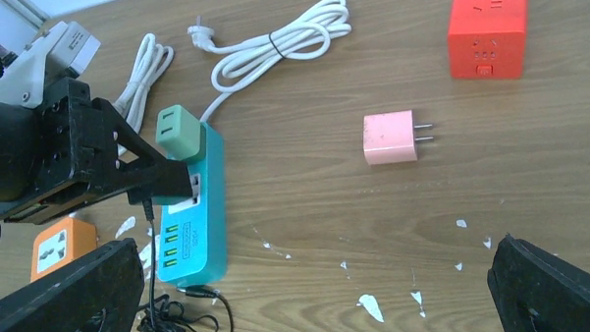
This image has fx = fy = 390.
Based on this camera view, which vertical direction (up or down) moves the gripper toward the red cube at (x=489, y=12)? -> up
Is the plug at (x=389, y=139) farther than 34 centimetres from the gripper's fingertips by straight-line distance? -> Nope.
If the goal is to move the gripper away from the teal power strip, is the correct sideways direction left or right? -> right
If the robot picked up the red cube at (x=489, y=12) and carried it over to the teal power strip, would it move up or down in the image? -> down
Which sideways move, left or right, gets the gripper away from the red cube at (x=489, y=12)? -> left
